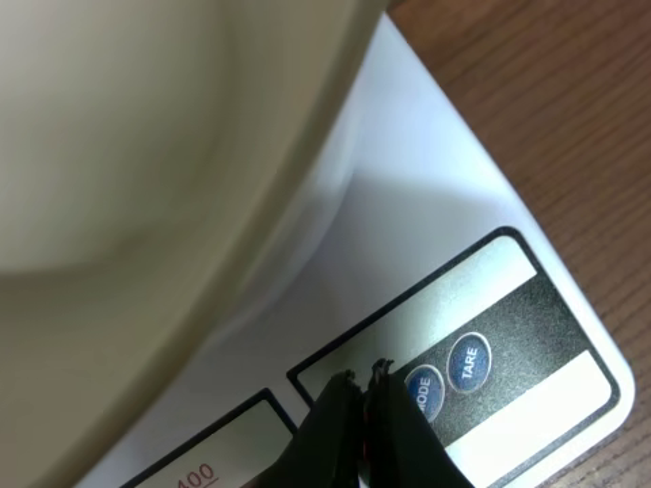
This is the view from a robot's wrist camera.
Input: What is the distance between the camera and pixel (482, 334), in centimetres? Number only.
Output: 11
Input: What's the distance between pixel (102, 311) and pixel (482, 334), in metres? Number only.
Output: 0.09
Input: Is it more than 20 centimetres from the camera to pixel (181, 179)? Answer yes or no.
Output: No.
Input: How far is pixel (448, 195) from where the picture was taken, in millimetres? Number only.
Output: 108
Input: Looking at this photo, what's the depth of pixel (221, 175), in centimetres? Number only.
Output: 11
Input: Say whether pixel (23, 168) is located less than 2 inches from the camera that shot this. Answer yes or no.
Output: No.
